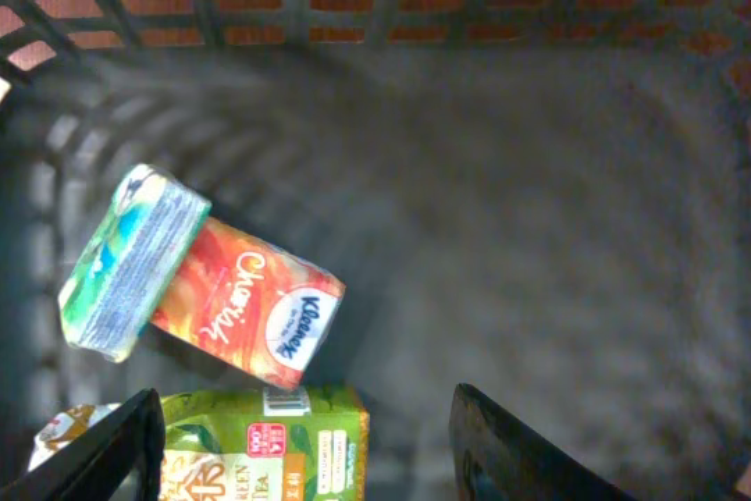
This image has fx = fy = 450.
1. Swinging the camera left or right: which one points it more at the orange packet located at (251, 299)?
left
2. If you faced the camera, which of your ears, right or left, would be farther from the orange packet located at (251, 299)?
left
